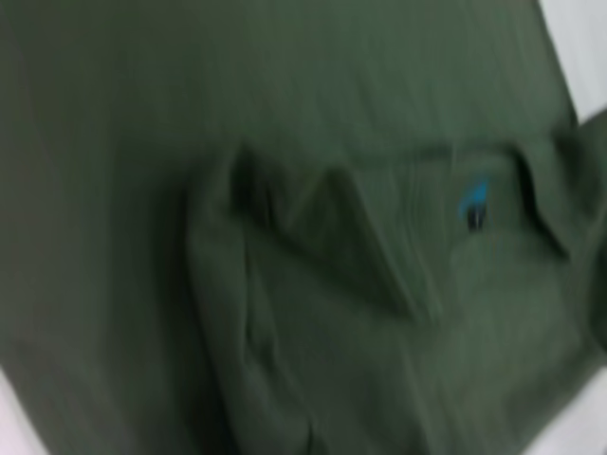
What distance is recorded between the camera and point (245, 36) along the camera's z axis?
0.291m

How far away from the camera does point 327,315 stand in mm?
275

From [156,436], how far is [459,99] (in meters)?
0.312

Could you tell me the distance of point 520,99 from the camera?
47.5 centimetres

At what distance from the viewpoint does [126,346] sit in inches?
8.48

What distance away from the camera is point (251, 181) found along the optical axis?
0.268m

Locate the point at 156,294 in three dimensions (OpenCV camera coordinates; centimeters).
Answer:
(-5.5, 2.5, 22.8)

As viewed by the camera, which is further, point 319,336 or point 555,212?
point 555,212

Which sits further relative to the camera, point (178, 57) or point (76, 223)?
point (178, 57)

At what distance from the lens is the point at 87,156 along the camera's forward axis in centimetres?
22.2

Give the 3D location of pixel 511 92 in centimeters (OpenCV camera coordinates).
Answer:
(17.3, -11.1, 46.8)

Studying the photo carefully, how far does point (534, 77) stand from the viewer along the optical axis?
1.651 ft

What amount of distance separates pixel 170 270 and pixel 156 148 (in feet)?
0.170

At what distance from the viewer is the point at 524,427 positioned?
14.72 inches

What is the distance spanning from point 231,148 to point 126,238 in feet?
0.229

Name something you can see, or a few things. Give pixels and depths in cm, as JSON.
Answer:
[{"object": "shirt", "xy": [285, 142], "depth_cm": 29.3}]

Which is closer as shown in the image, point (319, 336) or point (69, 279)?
point (69, 279)

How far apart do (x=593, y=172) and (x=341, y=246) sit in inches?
12.40
